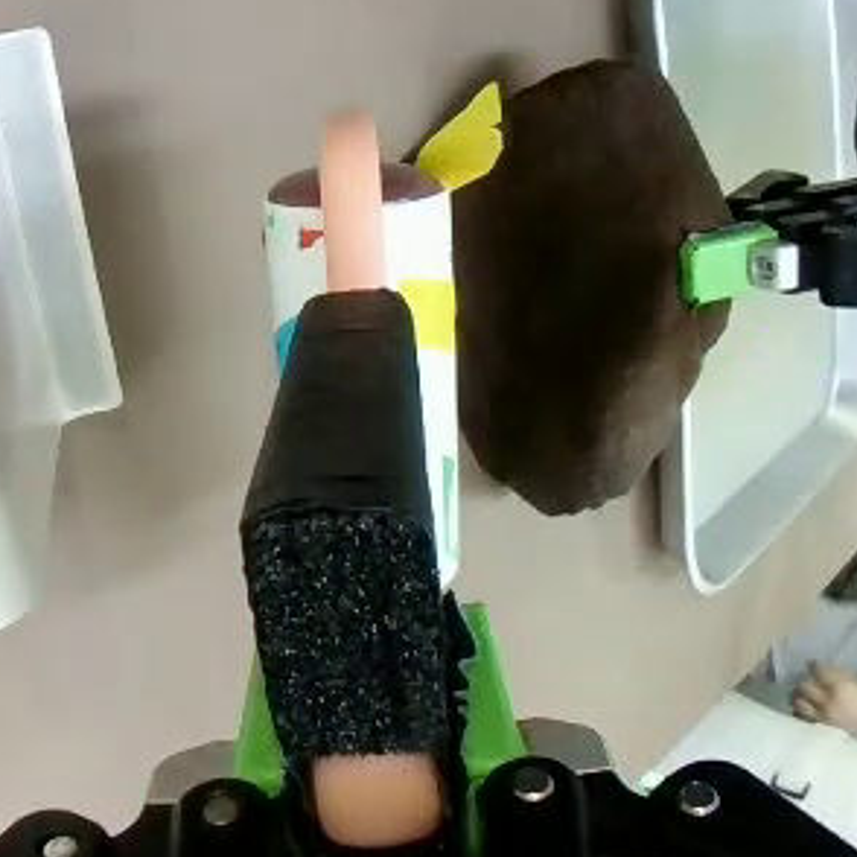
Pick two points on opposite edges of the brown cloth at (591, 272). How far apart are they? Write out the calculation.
Real size ≈ 16.0 cm
Endpoints: (591, 62), (591, 508)
Size in the image = 508 - 62 = 446 px
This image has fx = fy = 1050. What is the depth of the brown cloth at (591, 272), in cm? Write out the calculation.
Depth = focal length × real size / size in the image = 1050 × 16.0 / 446 = 37.7 cm
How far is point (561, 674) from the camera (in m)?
0.516
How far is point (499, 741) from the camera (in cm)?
11.7
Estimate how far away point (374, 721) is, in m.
0.105
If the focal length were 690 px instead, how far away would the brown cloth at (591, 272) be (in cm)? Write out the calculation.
Depth = focal length × real size / size in the image = 690 × 16.0 / 446 = 24.8 cm
